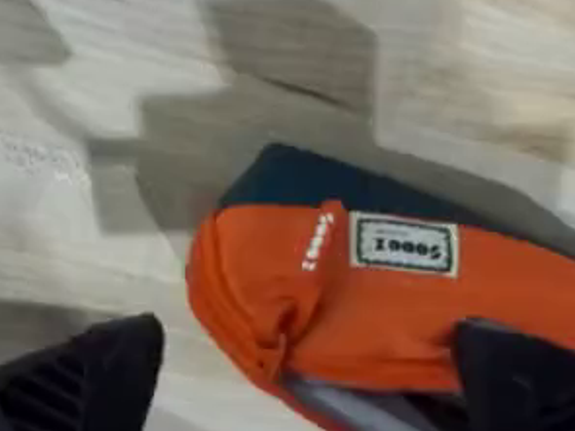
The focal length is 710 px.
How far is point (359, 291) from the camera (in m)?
0.223
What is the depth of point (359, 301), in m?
0.220
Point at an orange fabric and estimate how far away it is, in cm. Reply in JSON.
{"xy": [347, 324], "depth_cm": 21.3}
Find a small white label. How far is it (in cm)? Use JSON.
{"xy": [396, 242], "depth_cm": 23.8}
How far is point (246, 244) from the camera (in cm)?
22.8
